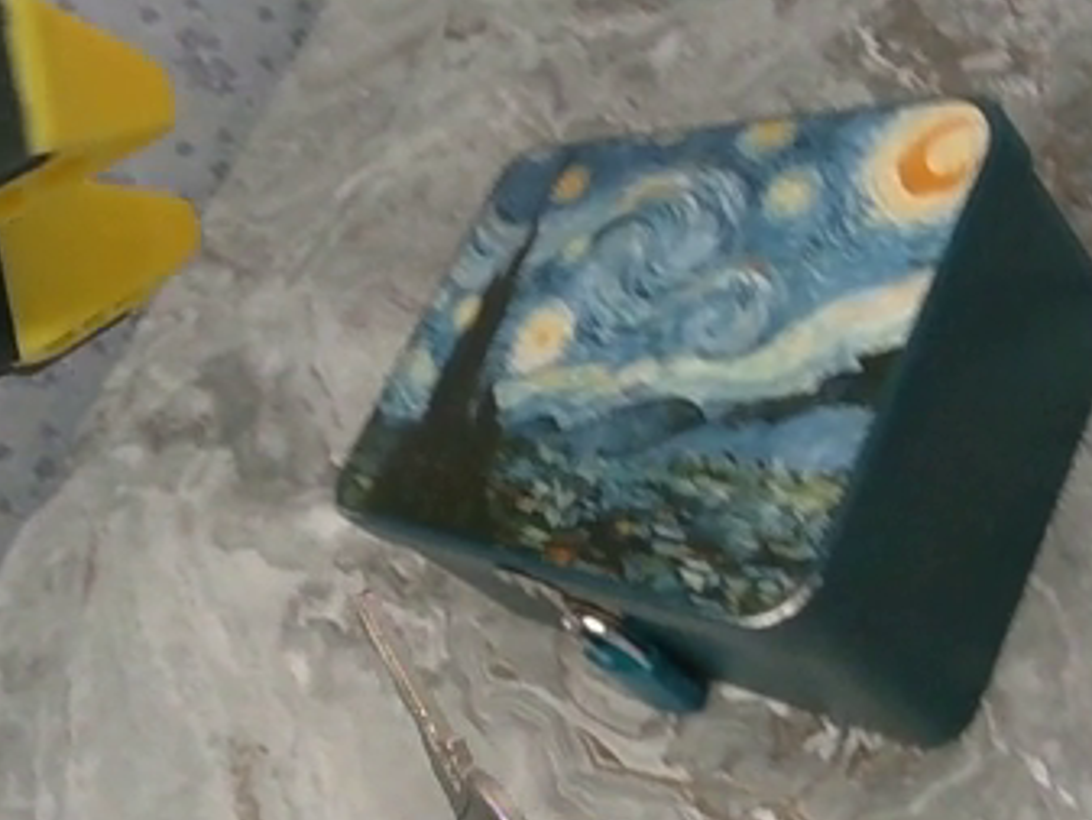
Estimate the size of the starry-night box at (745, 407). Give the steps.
Real span ~ 15.5 cm
Opposite edges: (616, 676), (892, 104)
Apparent span = sqrt((892 - 616)**2 + (676 - 104)**2) = 635 px
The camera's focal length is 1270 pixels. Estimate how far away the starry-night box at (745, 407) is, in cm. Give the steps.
Depth = focal length * real span / apparent span = 1270 * 15.5 / 635 = 31.0 cm
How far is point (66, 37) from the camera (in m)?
0.25
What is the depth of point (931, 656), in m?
0.27
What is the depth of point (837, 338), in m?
0.27
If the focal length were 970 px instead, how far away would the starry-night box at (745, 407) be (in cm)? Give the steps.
Depth = focal length * real span / apparent span = 970 * 15.5 / 635 = 23.7 cm
